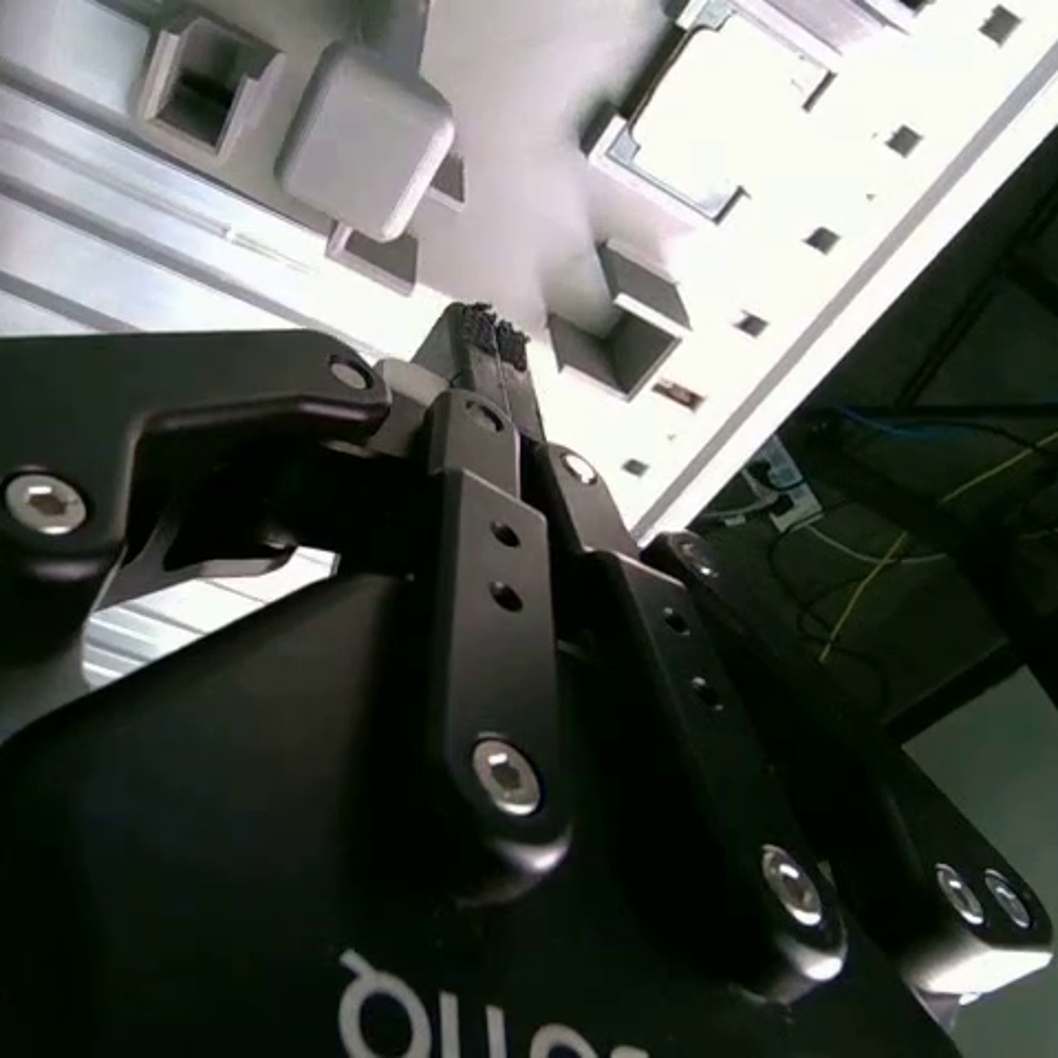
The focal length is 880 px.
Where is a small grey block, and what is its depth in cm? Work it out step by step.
Pixel: (371, 137)
Opposite edges: (327, 212), (402, 72)
Apparent span = √((402 − 327)² + (212 − 72)²) = 159 px
True span ≈ 3.0 cm
Depth = focal length × true span ÷ apparent span = 880 × 3.0 ÷ 159 = 16.6 cm
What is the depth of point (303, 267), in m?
0.338
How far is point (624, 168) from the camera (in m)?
0.292
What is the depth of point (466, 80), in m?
0.287
